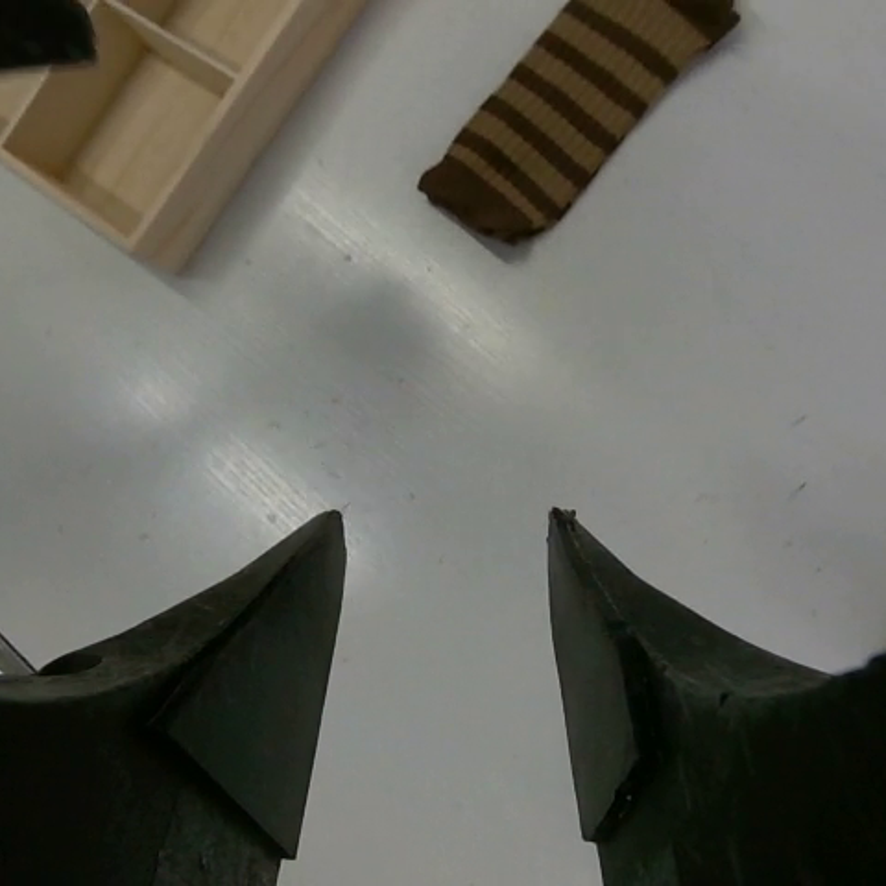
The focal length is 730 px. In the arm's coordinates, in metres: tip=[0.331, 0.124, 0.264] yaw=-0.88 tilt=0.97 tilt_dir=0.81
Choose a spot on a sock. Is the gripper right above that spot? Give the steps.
Sock: at (608, 59)
Going straight down, the gripper lands at: (542, 510)
Error right in the image: about 0.039 m
Error up in the image: about 0.254 m
Image right, in the arm's axes = (cos(yaw), sin(yaw)) = (cos(-0.88), sin(-0.88)) = (0.637, -0.771)
Image up, in the arm's axes = (-sin(yaw), cos(yaw)) = (0.771, 0.637)
Move = error right * image right + error up * image up = 0.039 * (0.637, -0.771) + 0.254 * (0.771, 0.637) = (0.221, 0.132) m
Target = tip + move = (0.331, 0.124) + (0.221, 0.132) = (0.552, 0.256) m
Distance to move = sqrt(0.221^2 + 0.132^2) = 0.257 m
Lined up (within 0.02 m)? 0.257 >= 0.02, so no
